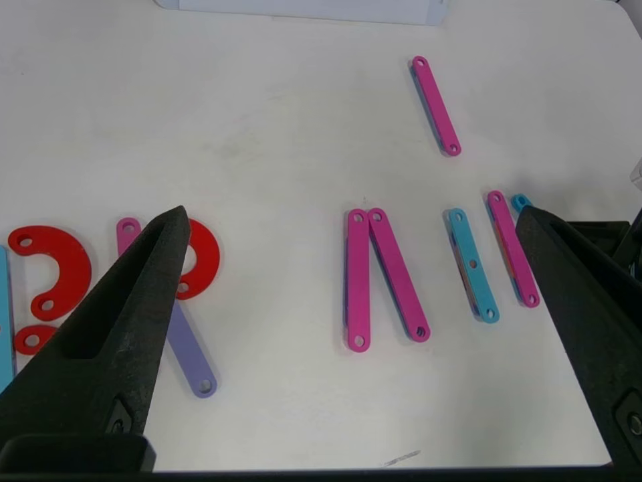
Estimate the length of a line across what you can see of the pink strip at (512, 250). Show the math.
Real size ≈ 12.8 cm
Endpoints: (491, 191), (532, 306)
Size in the image = √((532 − 491)² + (306 − 191)²) = 122 px
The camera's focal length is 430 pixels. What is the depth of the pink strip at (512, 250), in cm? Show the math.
Distance = focal length × real size ÷ size in the image = 430 × 12.8 ÷ 122 = 45.1 cm
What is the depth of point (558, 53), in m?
0.612
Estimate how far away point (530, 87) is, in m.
0.565
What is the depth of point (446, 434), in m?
0.368
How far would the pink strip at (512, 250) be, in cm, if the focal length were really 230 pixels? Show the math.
Distance = focal length × real size ÷ size in the image = 230 × 12.8 ÷ 122 = 24.1 cm
